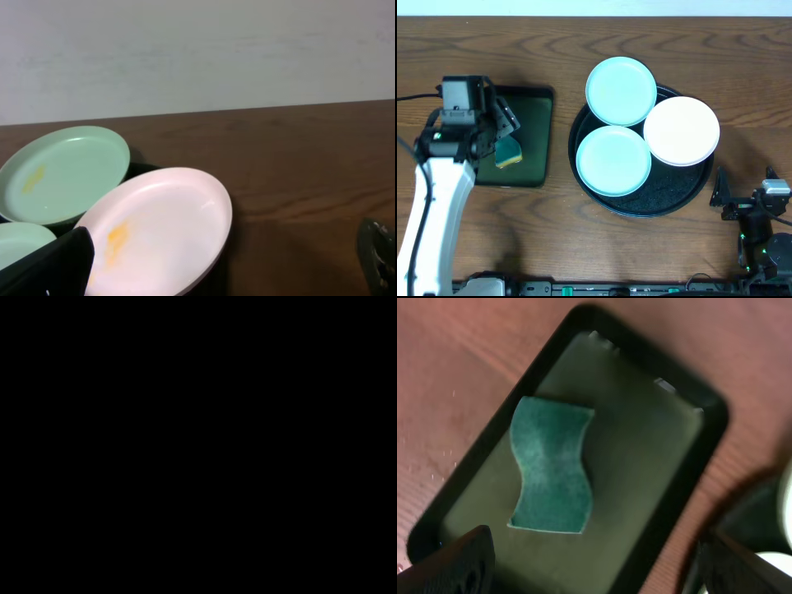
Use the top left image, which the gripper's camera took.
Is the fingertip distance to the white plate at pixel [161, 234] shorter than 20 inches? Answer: Yes.
